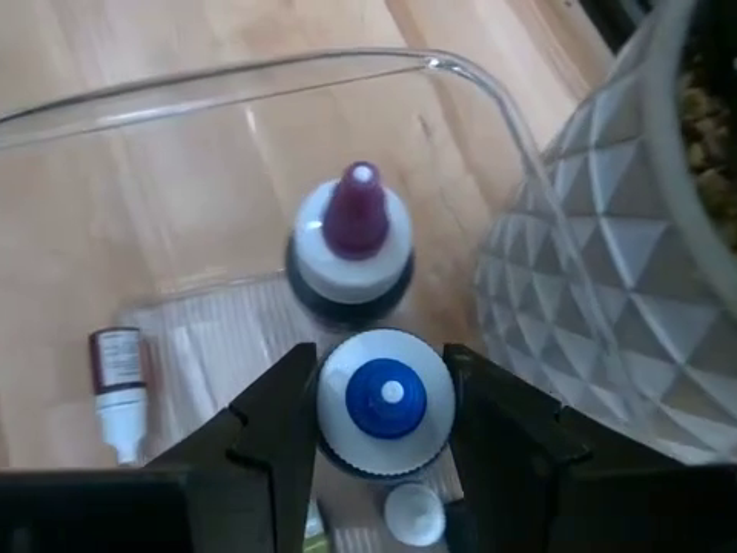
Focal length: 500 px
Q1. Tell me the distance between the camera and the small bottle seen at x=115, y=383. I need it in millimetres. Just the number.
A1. 174

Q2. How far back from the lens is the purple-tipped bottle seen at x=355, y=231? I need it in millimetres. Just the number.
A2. 101

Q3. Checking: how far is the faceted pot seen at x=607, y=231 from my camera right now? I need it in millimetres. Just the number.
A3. 108

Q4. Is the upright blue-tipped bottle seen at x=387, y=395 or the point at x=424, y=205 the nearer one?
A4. upright blue-tipped bottle seen at x=387, y=395

